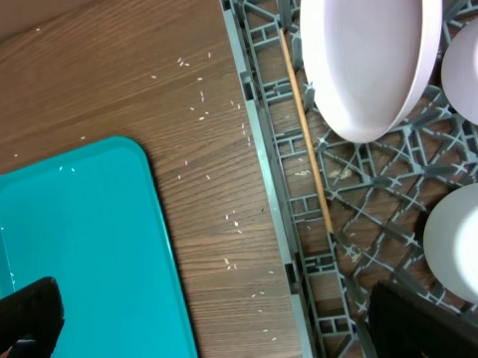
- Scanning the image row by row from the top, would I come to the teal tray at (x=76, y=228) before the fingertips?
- yep
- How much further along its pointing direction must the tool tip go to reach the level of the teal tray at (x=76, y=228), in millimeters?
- about 333mm
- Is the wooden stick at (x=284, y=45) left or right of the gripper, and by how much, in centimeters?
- 8.0cm right
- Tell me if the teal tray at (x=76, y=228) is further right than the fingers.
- nope
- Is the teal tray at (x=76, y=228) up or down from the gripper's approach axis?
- down
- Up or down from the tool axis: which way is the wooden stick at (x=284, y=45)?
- up
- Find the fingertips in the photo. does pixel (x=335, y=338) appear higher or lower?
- lower
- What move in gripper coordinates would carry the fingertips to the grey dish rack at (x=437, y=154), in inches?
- 9.4in right, then 2.0in down, then 10.1in forward
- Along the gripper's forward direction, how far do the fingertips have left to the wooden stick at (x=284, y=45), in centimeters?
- about 33.8cm
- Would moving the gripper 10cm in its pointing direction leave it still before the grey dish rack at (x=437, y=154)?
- yep
